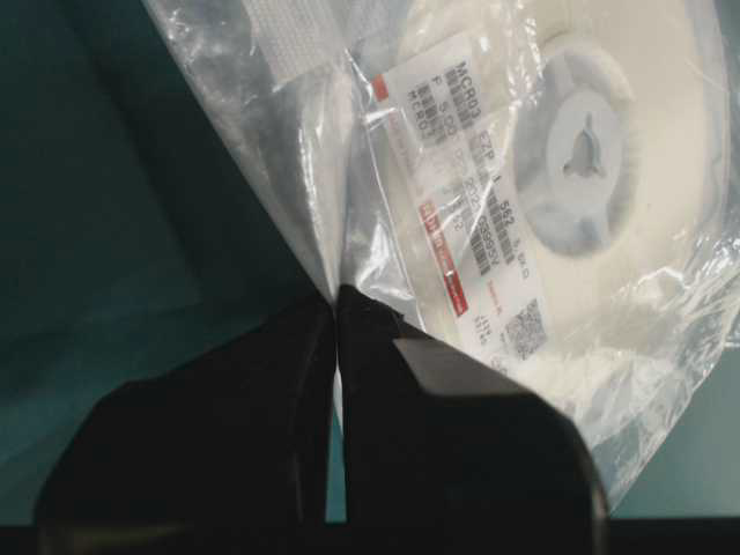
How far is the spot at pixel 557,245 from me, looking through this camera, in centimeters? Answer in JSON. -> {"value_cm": 20.3}
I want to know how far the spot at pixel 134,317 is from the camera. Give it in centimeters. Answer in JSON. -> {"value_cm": 13.8}
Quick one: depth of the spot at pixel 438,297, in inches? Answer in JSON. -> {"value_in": 7.2}
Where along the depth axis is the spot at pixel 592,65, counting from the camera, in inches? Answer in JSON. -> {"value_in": 7.9}
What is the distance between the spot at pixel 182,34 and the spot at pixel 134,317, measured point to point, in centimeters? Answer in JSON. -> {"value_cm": 6.2}
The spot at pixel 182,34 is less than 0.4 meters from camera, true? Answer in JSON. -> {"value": true}
